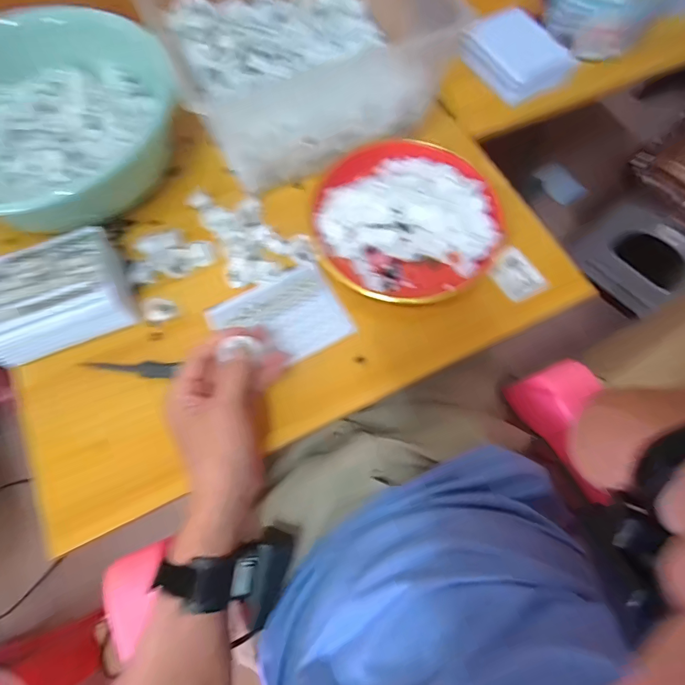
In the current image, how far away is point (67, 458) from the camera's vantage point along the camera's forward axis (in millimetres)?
380

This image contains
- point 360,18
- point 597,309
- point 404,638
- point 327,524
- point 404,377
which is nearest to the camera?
point 404,638

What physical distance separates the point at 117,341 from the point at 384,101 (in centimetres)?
41.7

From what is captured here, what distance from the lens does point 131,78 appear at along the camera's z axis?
1.520ft

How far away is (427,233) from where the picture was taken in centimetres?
44.2

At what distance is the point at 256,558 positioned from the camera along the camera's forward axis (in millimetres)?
312

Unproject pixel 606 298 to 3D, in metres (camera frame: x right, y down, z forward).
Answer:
(0.601, -0.101, 0.888)

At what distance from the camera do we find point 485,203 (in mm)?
442

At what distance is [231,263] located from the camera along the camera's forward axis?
1.390ft

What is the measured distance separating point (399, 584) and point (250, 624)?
12.4 cm

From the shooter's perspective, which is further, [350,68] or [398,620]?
[350,68]

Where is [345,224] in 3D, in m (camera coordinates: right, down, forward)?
(0.004, -0.134, 0.443)

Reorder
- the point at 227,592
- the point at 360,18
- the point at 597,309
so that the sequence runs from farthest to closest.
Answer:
the point at 597,309 > the point at 360,18 > the point at 227,592

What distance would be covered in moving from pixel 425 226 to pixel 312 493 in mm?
311

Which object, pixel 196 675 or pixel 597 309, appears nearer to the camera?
pixel 196 675

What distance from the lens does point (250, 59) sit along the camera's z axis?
47.8 centimetres

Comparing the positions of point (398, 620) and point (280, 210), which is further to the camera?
point (280, 210)

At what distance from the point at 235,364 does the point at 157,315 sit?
13.9 cm

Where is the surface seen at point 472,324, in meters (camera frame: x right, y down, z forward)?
(0.137, -0.019, 0.412)

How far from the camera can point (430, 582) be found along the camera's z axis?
0.278 metres

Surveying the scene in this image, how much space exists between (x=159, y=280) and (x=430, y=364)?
0.994ft

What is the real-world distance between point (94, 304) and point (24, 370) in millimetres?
102

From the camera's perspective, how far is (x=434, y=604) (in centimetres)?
26.6
